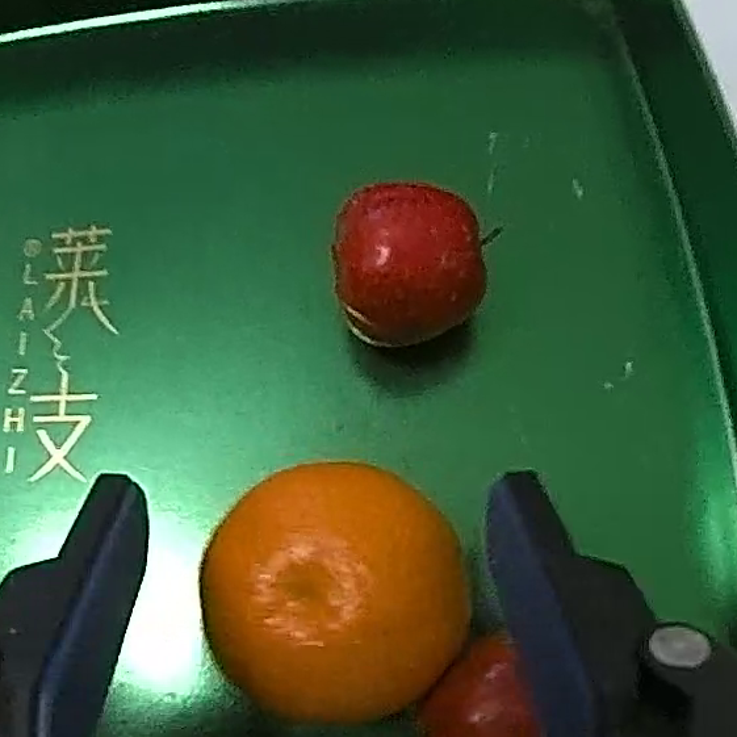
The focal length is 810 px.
Input: What is the distance between the camera and the small red fruits? In cm, please. Roughly is fine. Digits only.
Output: 15
Input: I need the width of one of the small red fruits. In cm, please. Roughly is fine. Digits only.
Output: 3
